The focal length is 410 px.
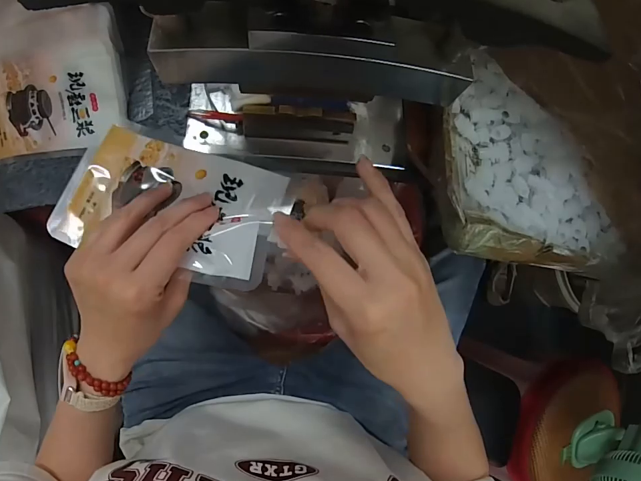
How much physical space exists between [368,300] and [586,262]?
28.6 centimetres

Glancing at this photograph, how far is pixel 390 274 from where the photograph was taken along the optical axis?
0.673 ft

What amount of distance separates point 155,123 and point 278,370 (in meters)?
0.340

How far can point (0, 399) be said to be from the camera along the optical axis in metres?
0.341

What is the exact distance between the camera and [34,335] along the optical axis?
1.619 feet

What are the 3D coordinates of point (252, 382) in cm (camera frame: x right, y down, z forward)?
(-8.4, 17.9, 49.6)

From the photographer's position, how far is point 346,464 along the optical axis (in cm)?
27.6

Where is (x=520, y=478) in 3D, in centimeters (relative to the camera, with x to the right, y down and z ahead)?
(44.8, 47.1, 68.7)

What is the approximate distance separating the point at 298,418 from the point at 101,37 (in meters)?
0.383

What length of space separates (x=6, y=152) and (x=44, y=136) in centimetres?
5.1

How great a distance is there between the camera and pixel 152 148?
294 mm

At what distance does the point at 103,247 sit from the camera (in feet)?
0.754

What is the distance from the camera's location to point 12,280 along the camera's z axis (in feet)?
1.433

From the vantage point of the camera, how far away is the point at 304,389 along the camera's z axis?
0.500 m

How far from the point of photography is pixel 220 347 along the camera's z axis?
1.620ft

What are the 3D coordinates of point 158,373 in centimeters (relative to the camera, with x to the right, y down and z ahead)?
(-19.6, 16.2, 45.6)

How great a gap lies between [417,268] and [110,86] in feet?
1.028
